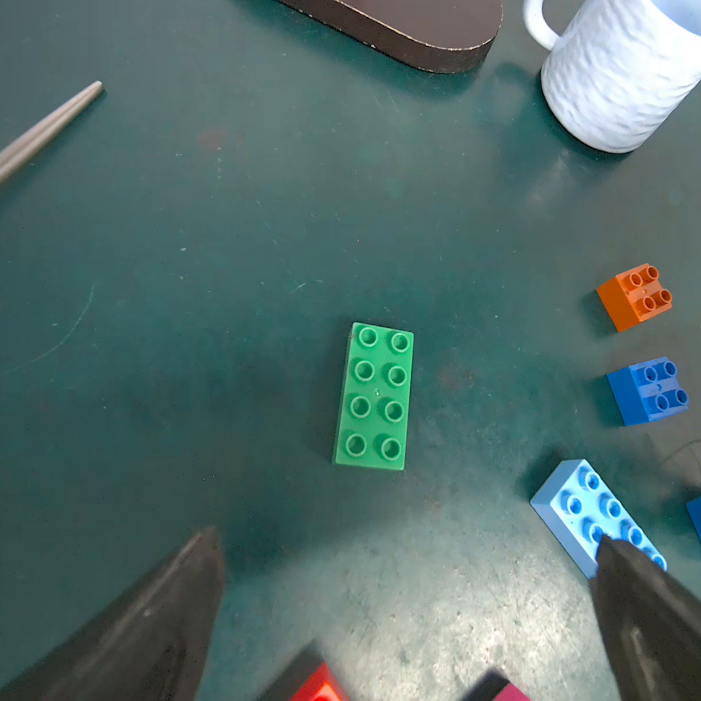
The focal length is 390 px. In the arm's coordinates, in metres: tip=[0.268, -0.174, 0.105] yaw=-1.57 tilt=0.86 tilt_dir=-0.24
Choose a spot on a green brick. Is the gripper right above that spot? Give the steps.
Green brick: pixel (377, 366)
Where the gripper would land: (353, 532)
Error right in the picture ≈ 0.005 m
Error up in the picture ≈ 0.070 m
Picture right, in the arm's axes = (cos(yaw), sin(yaw)) = (cos(-1.57), sin(-1.57)) = (0.001, -1.000)
Picture up, in the arm's axes = (-sin(yaw), cos(yaw)) = (1.000, 0.001)
Move = error right * picture right + error up * picture up = 0.005 * (0.001, -1.000) + 0.070 * (1.000, 0.001) = (0.070, -0.005) m
New position = tip + move = (0.268, -0.174) + (0.070, -0.005) = (0.338, -0.179) m
Length of the move = sqrt(0.070^2 + (-0.005)^2) = 0.070 m
Lined up (within 0.02 m)? 0.070 >= 0.02, so no
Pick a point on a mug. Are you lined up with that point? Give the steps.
Mug: pixel (634, 52)
Where the gripper would land: (353, 532)
Error right in the picture ≈ 0.155 m
Error up in the picture ≈ 0.261 m
Picture right, in the arm's axes = (cos(yaw), sin(yaw)) = (cos(-1.57), sin(-1.57)) = (0.001, -1.000)
Picture up, in the arm's axes = (-sin(yaw), cos(yaw)) = (1.000, 0.001)
Move = error right * picture right + error up * picture up = 0.155 * (0.001, -1.000) + 0.261 * (1.000, 0.001) = (0.261, -0.155) m
New position = tip + move = (0.268, -0.174) + (0.261, -0.155) = (0.529, -0.329) m
Length of the move = sqrt(0.261^2 + (-0.155)^2) = 0.304 m
Lined up (within 0.02 m)? 0.304 >= 0.02, so no
